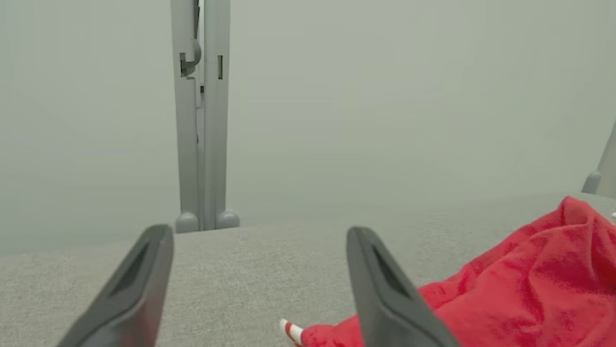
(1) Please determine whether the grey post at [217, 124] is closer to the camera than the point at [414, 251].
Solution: Nope.
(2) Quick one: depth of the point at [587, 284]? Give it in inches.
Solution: 10.6 inches.
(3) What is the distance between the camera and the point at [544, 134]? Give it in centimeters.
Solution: 100.9 centimeters.
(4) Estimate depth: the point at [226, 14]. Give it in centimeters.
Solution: 64.9 centimeters.
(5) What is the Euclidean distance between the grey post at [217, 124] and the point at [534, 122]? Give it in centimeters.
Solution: 67.6 centimeters.
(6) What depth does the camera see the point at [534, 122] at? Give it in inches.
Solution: 38.7 inches.
